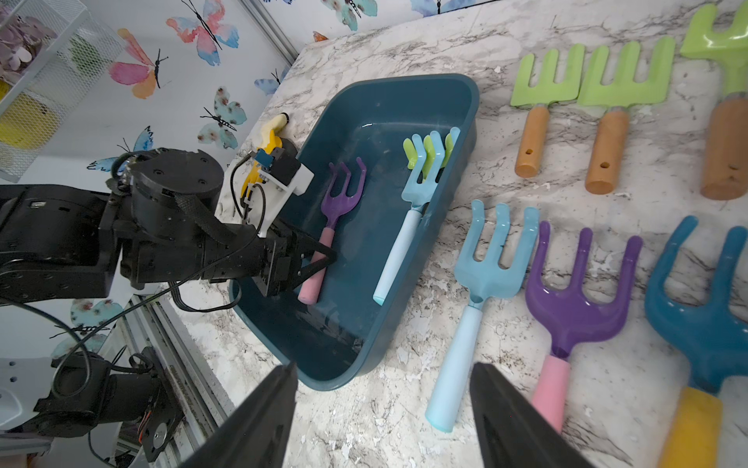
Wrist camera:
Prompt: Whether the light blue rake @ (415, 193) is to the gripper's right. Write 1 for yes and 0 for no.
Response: 1

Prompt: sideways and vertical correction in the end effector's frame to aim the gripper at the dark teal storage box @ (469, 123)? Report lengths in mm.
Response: right: 93; up: 61

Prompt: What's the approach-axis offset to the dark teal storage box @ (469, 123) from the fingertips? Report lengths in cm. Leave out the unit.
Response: 22.5

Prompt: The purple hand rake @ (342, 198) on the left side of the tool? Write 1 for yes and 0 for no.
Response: 1

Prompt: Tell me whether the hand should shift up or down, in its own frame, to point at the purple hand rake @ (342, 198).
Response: down

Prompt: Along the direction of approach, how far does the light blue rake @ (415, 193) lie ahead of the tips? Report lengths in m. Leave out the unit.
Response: 0.244

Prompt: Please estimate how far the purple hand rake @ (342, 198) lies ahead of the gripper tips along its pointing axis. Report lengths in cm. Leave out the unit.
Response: 31.7

